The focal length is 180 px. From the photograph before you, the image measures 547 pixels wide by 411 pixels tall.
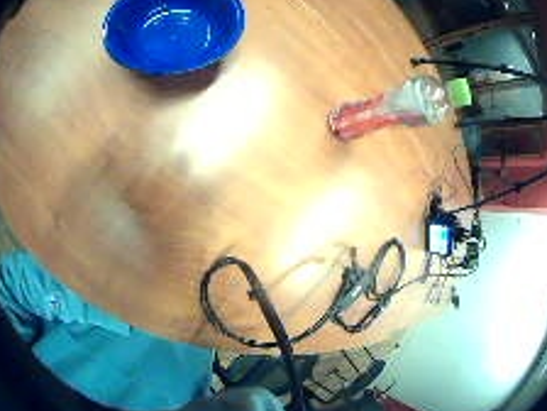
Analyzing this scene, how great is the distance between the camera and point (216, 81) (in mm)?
212

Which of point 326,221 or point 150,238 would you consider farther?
point 326,221

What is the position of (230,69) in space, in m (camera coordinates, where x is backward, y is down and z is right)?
(-0.217, -0.190, -0.066)

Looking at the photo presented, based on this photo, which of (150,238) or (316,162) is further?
(316,162)

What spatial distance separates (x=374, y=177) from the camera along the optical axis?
34.5 centimetres

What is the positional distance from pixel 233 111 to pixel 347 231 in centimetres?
27.9

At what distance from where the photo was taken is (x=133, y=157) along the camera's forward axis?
18.6cm

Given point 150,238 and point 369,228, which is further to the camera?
point 369,228

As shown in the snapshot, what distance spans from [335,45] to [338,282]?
49.0 centimetres

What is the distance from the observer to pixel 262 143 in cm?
24.8

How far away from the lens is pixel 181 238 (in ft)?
0.727

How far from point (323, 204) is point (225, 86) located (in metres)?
0.234

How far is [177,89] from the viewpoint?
0.638 feet

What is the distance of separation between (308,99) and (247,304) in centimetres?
34.6

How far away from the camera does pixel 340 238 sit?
32.0 cm

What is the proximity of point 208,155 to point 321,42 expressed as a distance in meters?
0.315

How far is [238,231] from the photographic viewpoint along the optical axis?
248 millimetres

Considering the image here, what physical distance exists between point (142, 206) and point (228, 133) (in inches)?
5.60

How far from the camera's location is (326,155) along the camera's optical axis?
0.956 ft

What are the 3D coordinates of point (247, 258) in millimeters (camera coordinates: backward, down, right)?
(-259, 74, -36)

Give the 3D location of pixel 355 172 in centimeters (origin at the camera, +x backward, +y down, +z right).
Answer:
(-32.1, -5.9, 15.3)
